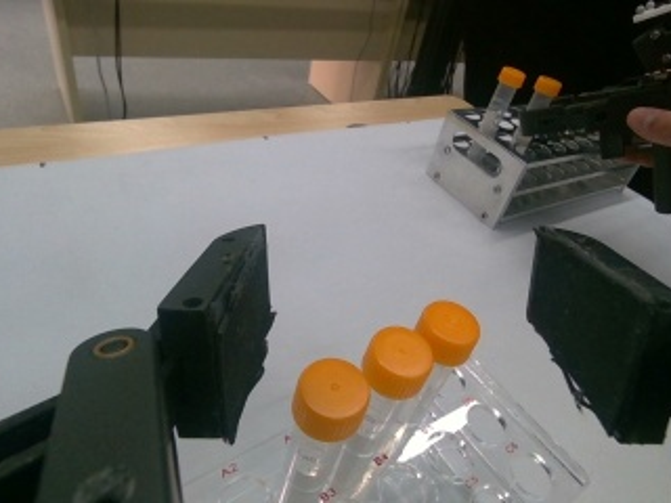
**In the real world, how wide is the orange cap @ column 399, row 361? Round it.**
0.02 metres.

